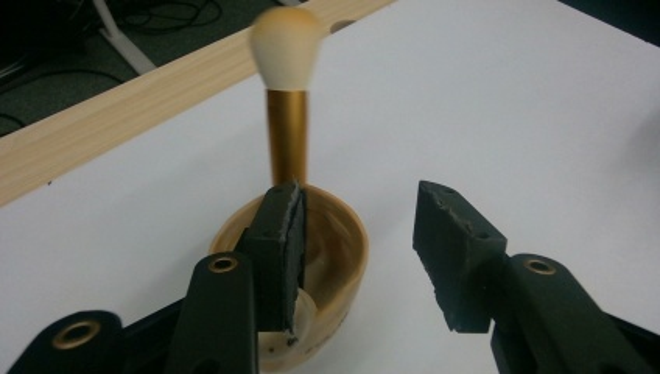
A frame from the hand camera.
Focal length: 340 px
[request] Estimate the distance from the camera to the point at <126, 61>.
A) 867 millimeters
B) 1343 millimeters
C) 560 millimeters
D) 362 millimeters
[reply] B
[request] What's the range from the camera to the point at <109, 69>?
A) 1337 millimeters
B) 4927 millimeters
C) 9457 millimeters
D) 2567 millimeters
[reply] A
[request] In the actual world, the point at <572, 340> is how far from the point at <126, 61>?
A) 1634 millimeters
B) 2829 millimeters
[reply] A
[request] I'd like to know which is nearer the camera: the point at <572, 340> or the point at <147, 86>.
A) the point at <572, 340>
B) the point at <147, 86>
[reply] A
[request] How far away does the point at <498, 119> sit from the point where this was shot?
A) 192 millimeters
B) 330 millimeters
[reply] B
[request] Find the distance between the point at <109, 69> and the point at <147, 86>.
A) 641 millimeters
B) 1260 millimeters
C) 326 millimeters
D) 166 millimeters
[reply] B
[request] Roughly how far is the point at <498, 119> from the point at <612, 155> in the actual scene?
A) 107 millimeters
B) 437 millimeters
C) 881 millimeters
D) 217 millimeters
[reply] A
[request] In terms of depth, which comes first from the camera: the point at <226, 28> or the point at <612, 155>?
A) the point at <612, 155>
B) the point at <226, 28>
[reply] A
